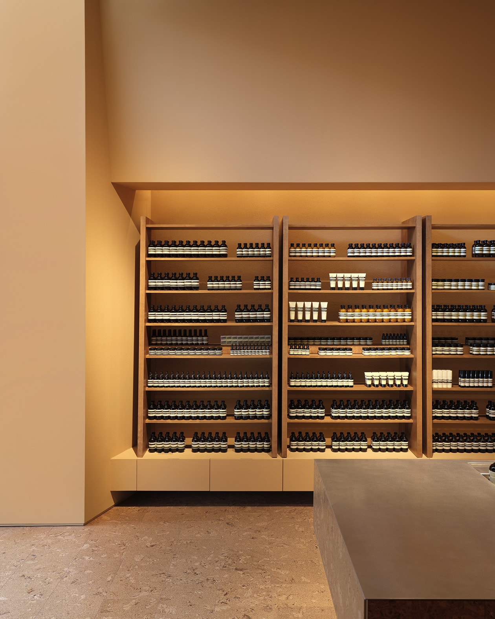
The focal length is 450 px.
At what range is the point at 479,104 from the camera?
13.5 feet

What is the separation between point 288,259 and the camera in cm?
445

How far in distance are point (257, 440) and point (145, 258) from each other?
2136 millimetres

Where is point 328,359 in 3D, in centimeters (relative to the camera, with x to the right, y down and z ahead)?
(88, 54, 493)

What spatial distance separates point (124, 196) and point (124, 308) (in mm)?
1126

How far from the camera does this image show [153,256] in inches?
179

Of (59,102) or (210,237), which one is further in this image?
(210,237)

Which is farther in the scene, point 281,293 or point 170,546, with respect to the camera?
point 281,293

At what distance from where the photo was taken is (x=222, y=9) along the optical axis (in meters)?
4.02

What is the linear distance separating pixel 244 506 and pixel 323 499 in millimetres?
2626

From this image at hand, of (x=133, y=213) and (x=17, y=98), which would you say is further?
(x=133, y=213)

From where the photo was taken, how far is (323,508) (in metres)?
1.90

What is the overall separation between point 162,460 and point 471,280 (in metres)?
3.49

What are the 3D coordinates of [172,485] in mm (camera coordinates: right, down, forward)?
(-699, 1642, 4211)

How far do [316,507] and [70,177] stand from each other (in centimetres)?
322

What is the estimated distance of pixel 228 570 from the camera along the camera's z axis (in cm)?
314

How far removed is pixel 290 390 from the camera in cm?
476

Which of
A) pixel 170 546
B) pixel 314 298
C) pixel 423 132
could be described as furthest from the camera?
pixel 314 298

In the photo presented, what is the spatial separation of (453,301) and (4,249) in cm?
448

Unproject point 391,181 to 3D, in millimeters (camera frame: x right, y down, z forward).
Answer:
(1341, -1198, 4211)

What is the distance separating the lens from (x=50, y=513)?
381 centimetres

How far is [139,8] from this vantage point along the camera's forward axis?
401 cm

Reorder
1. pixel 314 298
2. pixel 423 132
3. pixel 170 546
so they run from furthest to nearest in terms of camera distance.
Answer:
pixel 314 298
pixel 423 132
pixel 170 546
